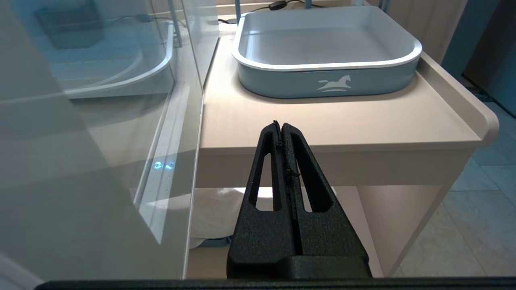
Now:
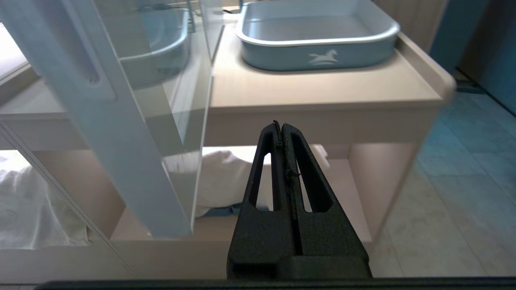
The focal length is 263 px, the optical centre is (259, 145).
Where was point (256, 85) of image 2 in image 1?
[256, 118]
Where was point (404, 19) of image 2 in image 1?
[416, 28]
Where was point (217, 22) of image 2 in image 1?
[212, 34]
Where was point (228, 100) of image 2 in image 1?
[222, 138]
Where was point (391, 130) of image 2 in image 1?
[415, 171]
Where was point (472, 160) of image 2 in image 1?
[482, 175]
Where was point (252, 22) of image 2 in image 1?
[251, 35]
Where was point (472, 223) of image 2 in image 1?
[486, 245]
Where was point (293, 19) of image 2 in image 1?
[297, 31]
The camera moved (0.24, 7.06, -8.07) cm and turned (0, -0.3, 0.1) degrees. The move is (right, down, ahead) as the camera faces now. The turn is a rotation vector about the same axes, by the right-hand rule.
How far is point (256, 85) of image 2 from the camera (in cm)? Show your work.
In image 1: (256, 118)
Lens distortion: small
Without the rotation = (256, 118) rotated by (0, 0.3, -0.1) degrees = (257, 118)
Disparity in y = 118 − 85 = 33 px
Pixels from centre = 118 − 145 = -27 px
Depth = (focal length × move down − pixels from centre × move ahead) / disparity = (263 × 7.06 − (-27) × (-8.07)) / 33 = (1856.78 − 217.89) / 33 = 1638.89 / 33 = 49.7 cm
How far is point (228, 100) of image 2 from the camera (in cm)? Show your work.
In image 1: (222, 138)
Lens distortion: small
Without the rotation = (222, 138) rotated by (0, 0.3, -0.1) degrees = (223, 138)
Disparity in y = 138 − 100 = 38 px
Pixels from centre = 138 − 145 = -7 px
Depth = (focal length × move down − pixels from centre × move ahead) / disparity = (263 × 7.06 − (-7) × (-8.07)) / 38 = (1856.78 − 56.49) / 38 = 1800.29 / 38 = 47.4 cm
